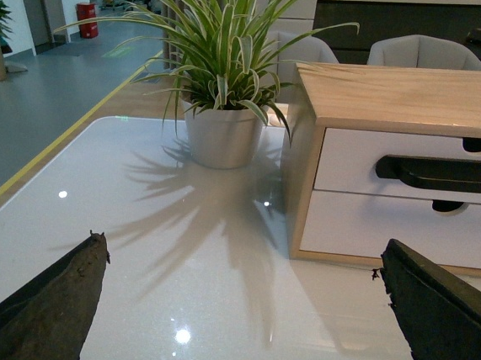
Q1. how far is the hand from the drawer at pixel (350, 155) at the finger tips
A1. 310 mm

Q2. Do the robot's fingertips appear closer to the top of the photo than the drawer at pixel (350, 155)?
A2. no

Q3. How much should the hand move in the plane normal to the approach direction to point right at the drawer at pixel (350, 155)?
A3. 146 mm to the right, 95 mm down

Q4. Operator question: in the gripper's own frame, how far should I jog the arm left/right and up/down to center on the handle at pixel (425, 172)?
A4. 215 mm to the right, 100 mm down

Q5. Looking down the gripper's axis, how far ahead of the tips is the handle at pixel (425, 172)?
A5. 226 mm

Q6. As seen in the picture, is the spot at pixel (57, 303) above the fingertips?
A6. no

